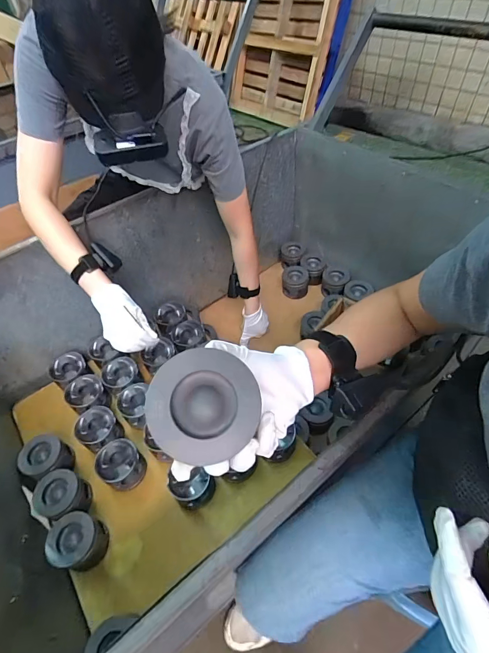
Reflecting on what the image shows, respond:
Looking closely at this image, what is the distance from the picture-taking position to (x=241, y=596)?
0.456 metres

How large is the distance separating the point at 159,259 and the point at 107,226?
17.6 centimetres

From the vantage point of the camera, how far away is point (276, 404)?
0.350 m

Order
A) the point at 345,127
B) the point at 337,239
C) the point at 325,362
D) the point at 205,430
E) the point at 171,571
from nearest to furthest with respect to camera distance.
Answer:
1. the point at 205,430
2. the point at 325,362
3. the point at 171,571
4. the point at 337,239
5. the point at 345,127

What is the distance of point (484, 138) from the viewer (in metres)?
2.106

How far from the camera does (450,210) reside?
2.694 ft

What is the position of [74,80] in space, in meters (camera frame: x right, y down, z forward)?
(-0.231, -0.332, 0.463)

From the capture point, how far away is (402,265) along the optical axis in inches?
36.71

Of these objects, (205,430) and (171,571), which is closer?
(205,430)

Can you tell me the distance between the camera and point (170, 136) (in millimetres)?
698

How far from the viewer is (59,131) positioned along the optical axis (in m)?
0.659

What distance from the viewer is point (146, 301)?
101.3 cm

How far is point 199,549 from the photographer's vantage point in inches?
25.75

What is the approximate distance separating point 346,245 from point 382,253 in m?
0.150

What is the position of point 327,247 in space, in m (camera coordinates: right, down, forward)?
(0.281, -0.268, 1.161)

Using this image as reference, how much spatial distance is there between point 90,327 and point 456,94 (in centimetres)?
253.7

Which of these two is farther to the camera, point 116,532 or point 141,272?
point 141,272

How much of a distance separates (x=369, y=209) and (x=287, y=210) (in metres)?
0.281

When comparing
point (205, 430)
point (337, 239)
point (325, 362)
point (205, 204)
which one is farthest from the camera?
point (337, 239)

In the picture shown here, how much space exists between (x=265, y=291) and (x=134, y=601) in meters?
0.878

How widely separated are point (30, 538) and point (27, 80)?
0.842 metres

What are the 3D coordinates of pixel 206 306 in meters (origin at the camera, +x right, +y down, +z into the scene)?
(-0.131, -0.067, 1.167)

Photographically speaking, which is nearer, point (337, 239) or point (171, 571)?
point (171, 571)
